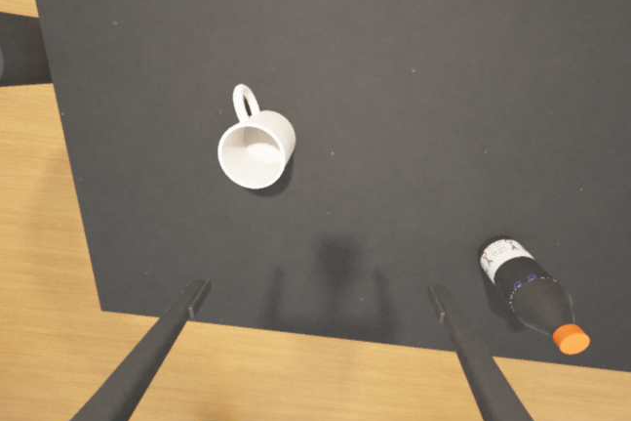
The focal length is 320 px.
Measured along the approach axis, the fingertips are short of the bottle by 20 cm.
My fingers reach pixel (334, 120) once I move 0 cm to the right, 3 cm up and 33 cm forward.
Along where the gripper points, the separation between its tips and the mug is 32 cm.
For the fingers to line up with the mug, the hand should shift 11 cm to the left.
